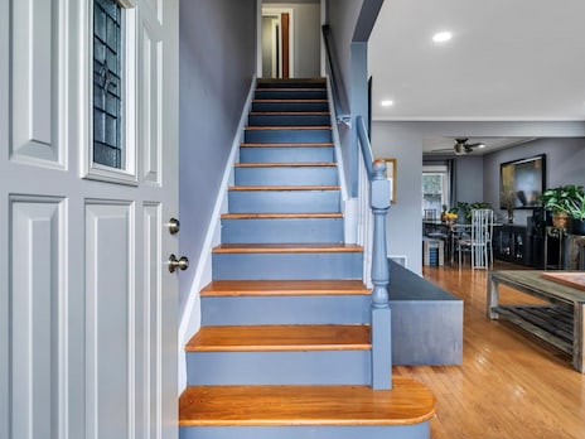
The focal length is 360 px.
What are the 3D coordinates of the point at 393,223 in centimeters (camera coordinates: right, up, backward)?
(160, -6, -566)

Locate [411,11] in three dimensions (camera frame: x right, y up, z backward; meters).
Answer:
(0.89, 1.54, -2.61)

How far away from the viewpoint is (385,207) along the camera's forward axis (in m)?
1.63

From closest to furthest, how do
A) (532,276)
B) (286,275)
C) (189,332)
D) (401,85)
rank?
(189,332) → (286,275) → (532,276) → (401,85)

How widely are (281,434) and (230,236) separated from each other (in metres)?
1.24

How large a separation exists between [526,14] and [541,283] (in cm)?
211

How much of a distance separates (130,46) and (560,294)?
3033 mm

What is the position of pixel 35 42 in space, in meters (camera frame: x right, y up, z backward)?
(-0.45, 0.31, -0.63)

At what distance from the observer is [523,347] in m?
2.78

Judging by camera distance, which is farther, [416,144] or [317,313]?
[416,144]

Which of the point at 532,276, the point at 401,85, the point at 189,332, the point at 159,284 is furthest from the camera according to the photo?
the point at 401,85

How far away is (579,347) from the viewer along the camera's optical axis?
7.74 feet

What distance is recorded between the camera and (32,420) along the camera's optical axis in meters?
0.66

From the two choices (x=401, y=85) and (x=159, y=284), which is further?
(x=401, y=85)

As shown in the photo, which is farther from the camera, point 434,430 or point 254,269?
point 254,269

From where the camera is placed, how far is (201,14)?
1.97 meters

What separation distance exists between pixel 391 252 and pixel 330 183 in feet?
10.8

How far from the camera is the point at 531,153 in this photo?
7301mm

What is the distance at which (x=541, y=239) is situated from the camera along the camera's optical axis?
627 cm

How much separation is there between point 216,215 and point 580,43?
3.40 metres

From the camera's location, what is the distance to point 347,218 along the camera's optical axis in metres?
2.28

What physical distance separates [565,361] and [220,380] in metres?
2.42

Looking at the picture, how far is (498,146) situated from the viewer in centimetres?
816
